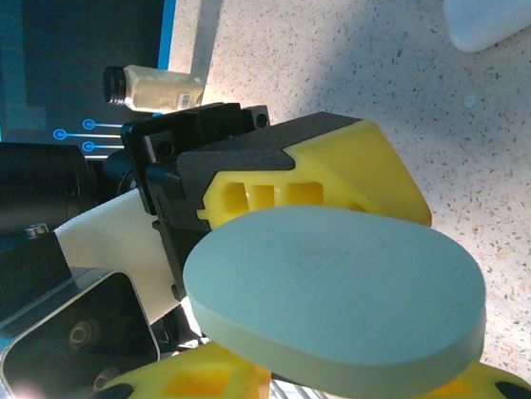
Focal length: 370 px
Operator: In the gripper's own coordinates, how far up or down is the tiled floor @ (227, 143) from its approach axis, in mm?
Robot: no tiled floor visible
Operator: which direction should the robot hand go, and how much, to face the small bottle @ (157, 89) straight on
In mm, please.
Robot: left by 177 millimetres, up by 3 millimetres
